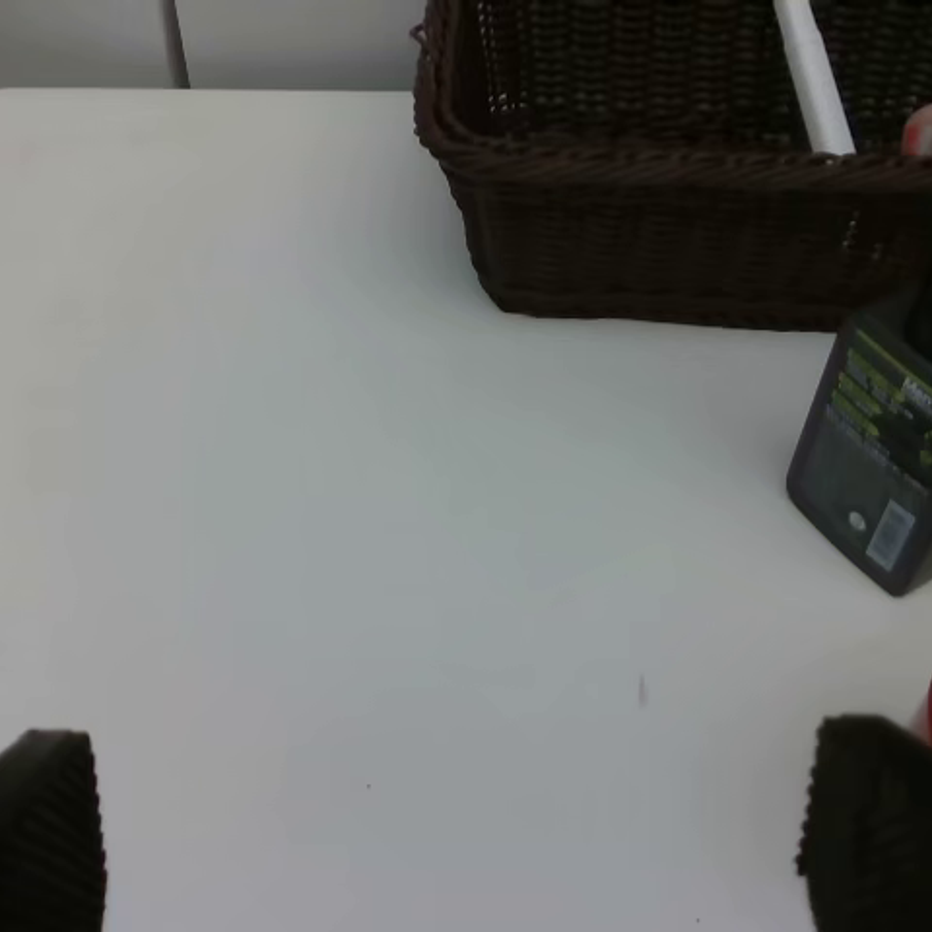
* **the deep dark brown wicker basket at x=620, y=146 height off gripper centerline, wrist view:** up 11 mm
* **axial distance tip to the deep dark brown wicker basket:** 378 mm
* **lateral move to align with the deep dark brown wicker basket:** right 77 mm
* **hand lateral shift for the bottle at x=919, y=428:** right 166 mm
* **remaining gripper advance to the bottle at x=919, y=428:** 271 mm
